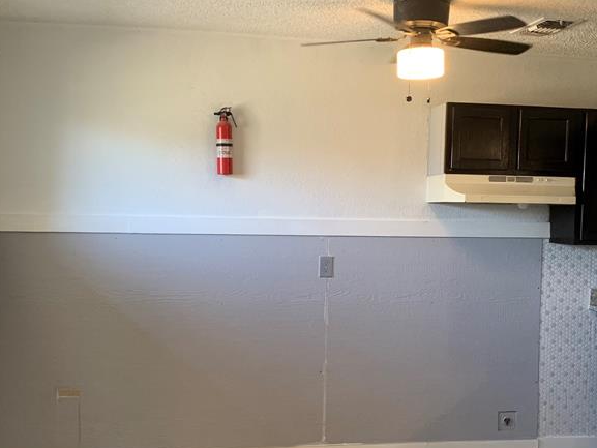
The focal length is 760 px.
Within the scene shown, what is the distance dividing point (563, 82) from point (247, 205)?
6.77 ft

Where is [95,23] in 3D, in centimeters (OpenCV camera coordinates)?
(-107, -106, 416)

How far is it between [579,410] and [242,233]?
2.37 metres

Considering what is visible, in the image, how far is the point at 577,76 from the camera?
15.2 ft

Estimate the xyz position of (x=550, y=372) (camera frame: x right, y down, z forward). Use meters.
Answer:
(1.56, 0.92, 4.61)

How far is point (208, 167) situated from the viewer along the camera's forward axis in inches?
169

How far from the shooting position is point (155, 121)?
4260mm

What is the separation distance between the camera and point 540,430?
461 cm

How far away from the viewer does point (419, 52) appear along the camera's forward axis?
3254 mm

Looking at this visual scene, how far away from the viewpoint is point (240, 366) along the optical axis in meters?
4.34

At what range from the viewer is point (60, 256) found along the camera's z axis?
4.19 m

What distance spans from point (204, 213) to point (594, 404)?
267cm

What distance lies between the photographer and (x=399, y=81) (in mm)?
4463

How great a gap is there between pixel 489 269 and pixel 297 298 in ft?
3.87

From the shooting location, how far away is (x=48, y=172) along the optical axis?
4184 millimetres

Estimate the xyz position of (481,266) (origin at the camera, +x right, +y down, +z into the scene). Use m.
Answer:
(1.10, 0.26, 4.54)

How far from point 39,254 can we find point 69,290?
249 millimetres

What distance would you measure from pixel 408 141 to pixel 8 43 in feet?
7.34
